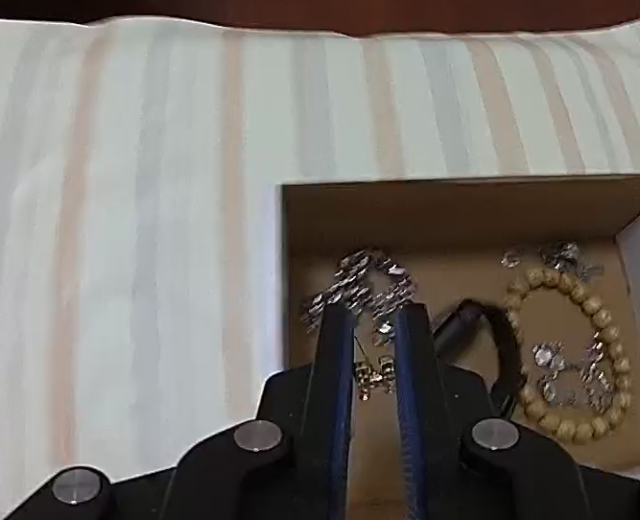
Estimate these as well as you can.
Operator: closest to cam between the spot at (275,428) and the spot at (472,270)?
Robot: The spot at (275,428)
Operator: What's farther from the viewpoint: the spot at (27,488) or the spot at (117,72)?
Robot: The spot at (117,72)
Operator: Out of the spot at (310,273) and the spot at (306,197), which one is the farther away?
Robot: The spot at (310,273)
